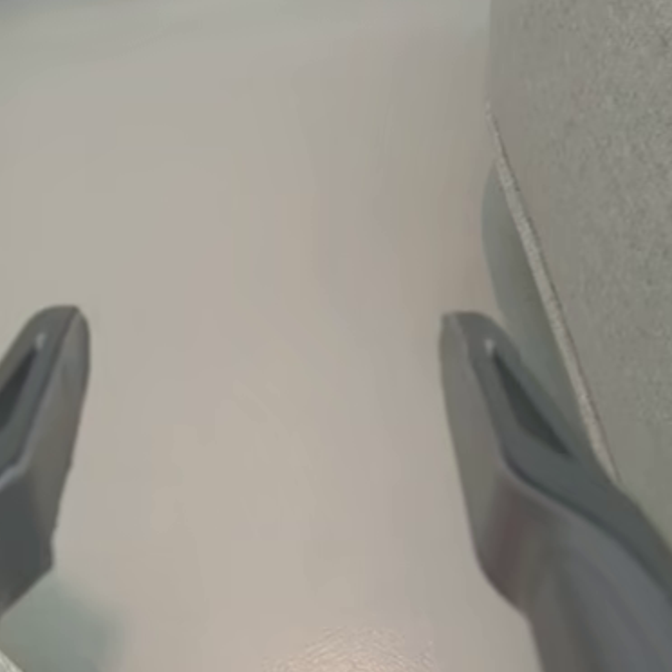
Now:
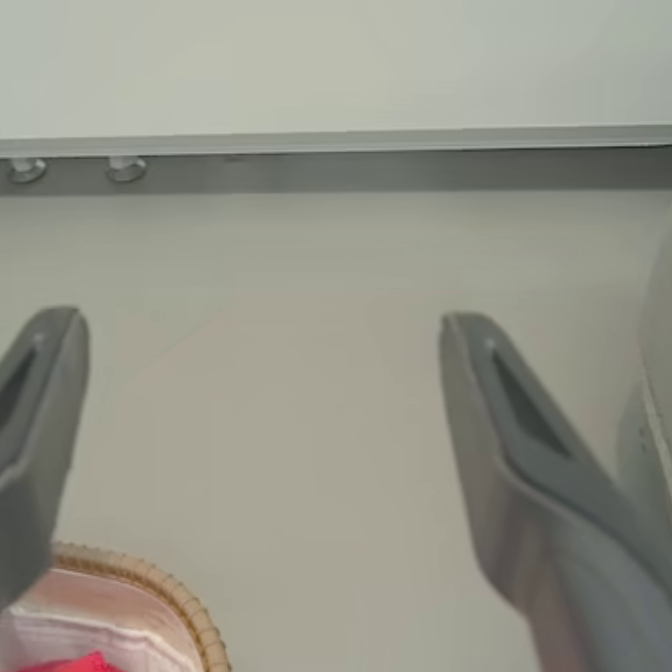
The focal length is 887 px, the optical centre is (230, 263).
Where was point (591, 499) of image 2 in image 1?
on the gripper
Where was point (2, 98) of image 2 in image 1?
out of view
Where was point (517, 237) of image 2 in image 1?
out of view
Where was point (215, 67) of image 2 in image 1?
out of view
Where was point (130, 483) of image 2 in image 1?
out of view
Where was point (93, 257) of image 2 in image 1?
out of view
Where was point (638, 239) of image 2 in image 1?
out of view
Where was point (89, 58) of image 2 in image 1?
out of view
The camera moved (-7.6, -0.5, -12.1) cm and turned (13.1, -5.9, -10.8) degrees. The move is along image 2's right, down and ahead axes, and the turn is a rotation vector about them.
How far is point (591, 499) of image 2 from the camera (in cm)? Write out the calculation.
Same point in image 1: it moves with the camera, so can't triangulate
Estimated depth ≈ 7.9 cm
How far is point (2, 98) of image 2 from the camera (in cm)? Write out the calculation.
Same point in image 1: out of view, so can't triangulate
Estimated depth ≈ 75.4 cm
